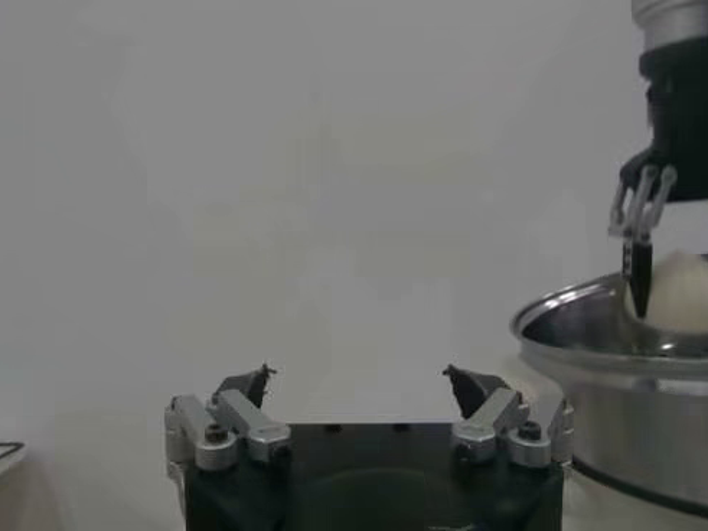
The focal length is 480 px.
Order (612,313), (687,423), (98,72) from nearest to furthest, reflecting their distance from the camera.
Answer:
1. (687,423)
2. (612,313)
3. (98,72)

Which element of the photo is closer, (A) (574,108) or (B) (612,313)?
(B) (612,313)

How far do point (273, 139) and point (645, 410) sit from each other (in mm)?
516

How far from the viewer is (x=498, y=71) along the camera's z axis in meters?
0.630

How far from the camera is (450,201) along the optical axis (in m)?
0.639

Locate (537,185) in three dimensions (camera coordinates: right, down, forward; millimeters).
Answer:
(244, -107, 643)

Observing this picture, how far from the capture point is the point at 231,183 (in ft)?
2.038

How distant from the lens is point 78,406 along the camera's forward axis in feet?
2.076

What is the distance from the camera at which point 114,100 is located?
0.602 metres

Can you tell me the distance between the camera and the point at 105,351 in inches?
24.76

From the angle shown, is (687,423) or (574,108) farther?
(574,108)

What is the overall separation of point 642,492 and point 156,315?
1.861ft

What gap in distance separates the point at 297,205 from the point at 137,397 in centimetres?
34.3

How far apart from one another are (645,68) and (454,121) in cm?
30.8

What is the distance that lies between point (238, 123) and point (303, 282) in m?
0.225

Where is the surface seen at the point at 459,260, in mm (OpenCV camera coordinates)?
(141, -7, 646)

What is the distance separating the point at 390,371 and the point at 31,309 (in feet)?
1.621

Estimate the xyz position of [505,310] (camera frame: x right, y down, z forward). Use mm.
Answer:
(205, 62, 654)

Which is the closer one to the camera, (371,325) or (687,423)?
(687,423)

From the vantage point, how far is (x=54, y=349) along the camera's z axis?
2.048 feet

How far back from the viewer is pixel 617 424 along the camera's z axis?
0.812ft

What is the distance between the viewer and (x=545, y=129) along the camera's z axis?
2.093 ft

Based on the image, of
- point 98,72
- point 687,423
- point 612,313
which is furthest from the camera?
point 98,72
